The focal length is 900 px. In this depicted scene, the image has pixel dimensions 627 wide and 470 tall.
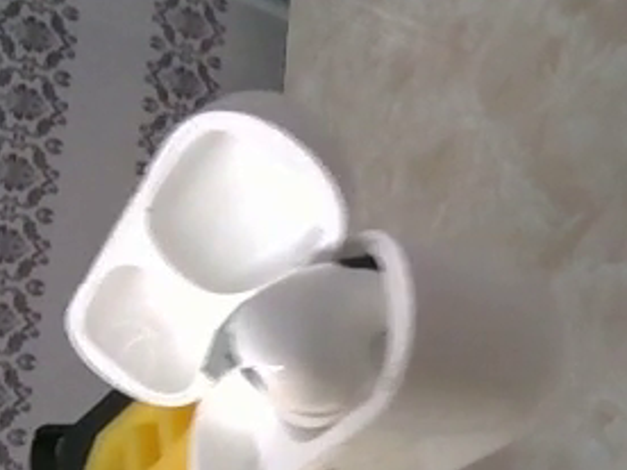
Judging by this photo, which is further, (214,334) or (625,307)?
(625,307)

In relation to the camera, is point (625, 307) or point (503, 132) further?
point (503, 132)

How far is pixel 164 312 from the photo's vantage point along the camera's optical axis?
121mm

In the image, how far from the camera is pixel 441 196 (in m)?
0.577

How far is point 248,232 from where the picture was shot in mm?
104

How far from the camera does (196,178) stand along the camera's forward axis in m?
0.101

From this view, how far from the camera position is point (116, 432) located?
0.519 feet

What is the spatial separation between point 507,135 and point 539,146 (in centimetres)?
3.0

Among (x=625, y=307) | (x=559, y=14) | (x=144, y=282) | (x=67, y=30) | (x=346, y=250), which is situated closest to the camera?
(x=346, y=250)

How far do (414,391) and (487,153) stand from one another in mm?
472

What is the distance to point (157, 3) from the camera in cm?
84.4

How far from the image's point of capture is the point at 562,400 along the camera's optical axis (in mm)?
448

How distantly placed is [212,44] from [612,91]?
47.9 cm

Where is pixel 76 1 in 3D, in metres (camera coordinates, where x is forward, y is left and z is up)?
(0.804, 0.201, 0.197)

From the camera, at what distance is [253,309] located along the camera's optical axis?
0.094 m

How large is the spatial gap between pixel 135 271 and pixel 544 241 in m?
0.398

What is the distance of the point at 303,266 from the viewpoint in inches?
4.00

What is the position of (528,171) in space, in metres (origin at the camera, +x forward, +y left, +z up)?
(0.510, -0.123, 0.036)

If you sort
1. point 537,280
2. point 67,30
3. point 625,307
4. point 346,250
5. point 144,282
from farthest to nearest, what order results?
point 67,30 → point 537,280 → point 625,307 → point 144,282 → point 346,250

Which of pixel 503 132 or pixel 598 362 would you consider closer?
pixel 598 362

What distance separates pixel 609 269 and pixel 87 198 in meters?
0.474

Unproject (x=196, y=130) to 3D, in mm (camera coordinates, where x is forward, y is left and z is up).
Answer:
(97, 12, 11)

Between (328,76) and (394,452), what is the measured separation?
2.173 ft
